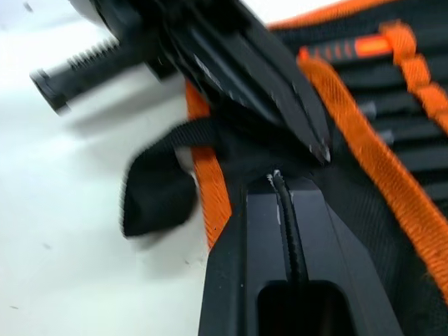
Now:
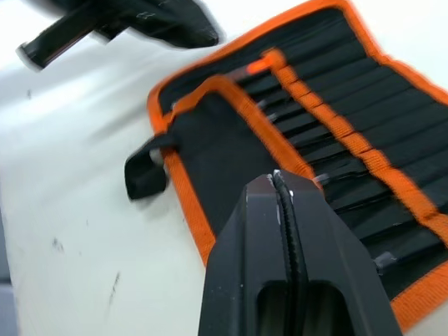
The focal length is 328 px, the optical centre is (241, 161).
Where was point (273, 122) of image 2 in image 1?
[389, 146]
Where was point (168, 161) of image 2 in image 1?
[201, 173]
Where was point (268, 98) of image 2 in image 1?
[380, 101]
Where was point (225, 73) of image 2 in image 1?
[317, 44]
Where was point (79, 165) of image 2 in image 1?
[64, 134]
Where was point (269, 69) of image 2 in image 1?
[390, 55]
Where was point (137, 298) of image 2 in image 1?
out of view
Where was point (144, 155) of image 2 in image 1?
[165, 154]
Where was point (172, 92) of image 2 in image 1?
hidden
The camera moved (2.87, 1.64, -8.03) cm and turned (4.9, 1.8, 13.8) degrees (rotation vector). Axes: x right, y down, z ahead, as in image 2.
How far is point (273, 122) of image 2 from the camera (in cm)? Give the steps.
Same point in image 1: (389, 146)
Lens distortion: small
With the camera's turn undone = (389, 146) rotated by (-4.9, -1.8, -13.8) degrees = (372, 141)
Parallax in x = 372 - 273 = 99 px
Pixels from centre = 372 - 241 = 131 px
Depth = (focal length × move right - pixels from centre × move ahead) / parallax = (328 × 2.87 - 131 × (-8.03)) / 99 = (941.36 - (-1051.93)) / 99 = 1993.29 / 99 = 20.1 cm
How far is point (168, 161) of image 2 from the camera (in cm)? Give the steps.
Same point in image 1: (201, 173)
Lens distortion: small
With the camera's turn undone = (201, 173) rotated by (-4.9, -1.8, -13.8) degrees = (198, 212)
Parallax in y = 212 - 161 = 51 px
Pixels from centre = 212 - 161 = 51 px
Depth = (focal length × move down - pixels from centre × move ahead) / parallax = (328 × 1.64 - 51 × (-8.03)) / 51 = (537.92 - (-409.53)) / 51 = 947.45 / 51 = 18.6 cm
